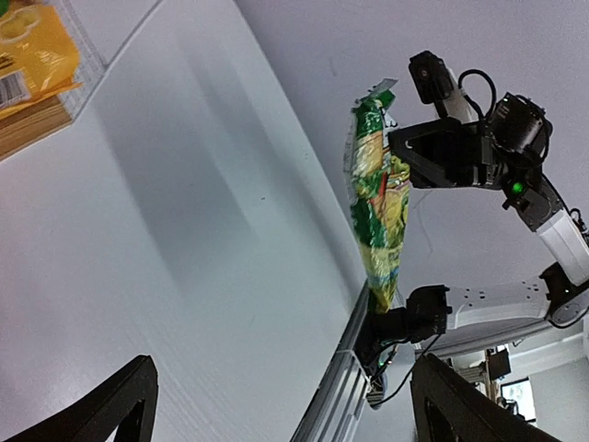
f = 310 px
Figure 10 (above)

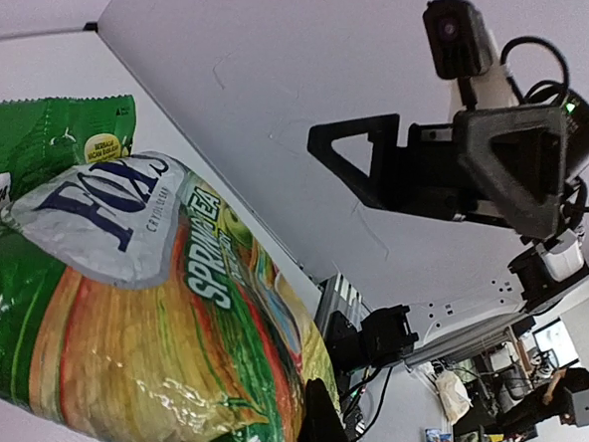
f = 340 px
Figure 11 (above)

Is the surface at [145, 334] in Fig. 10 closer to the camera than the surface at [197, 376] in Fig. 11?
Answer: No.
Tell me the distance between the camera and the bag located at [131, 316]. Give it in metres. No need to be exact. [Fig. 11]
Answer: About 0.07 m.
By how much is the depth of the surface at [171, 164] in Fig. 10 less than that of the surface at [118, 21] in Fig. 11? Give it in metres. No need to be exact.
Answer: 0.23 m.
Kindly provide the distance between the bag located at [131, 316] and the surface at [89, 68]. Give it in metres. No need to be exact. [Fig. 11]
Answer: About 0.59 m.
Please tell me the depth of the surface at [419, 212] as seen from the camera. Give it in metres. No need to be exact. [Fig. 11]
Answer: About 0.21 m.
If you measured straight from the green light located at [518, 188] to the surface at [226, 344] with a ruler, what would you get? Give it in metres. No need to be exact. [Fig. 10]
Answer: About 0.36 m.
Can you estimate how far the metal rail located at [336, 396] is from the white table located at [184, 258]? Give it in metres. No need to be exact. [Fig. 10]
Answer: About 0.29 m.
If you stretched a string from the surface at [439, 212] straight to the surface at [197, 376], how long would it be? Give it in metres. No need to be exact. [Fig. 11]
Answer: About 0.18 m.
